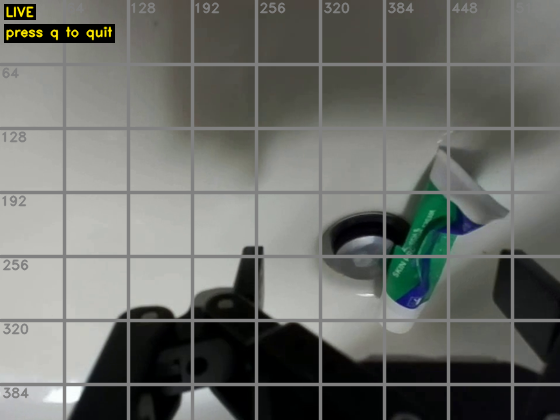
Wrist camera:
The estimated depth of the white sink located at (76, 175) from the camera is 19 centimetres.
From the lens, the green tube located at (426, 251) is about 20 centimetres away.
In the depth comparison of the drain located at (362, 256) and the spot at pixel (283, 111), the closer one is the spot at pixel (283, 111).
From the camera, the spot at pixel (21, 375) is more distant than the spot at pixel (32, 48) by 11 centimetres.
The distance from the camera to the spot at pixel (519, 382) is 9 centimetres.
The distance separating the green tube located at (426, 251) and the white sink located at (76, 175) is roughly 16 centimetres.
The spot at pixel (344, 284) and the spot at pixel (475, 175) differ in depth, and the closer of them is the spot at pixel (475, 175).
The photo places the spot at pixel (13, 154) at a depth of 18 centimetres.
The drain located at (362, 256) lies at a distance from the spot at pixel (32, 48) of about 17 centimetres.
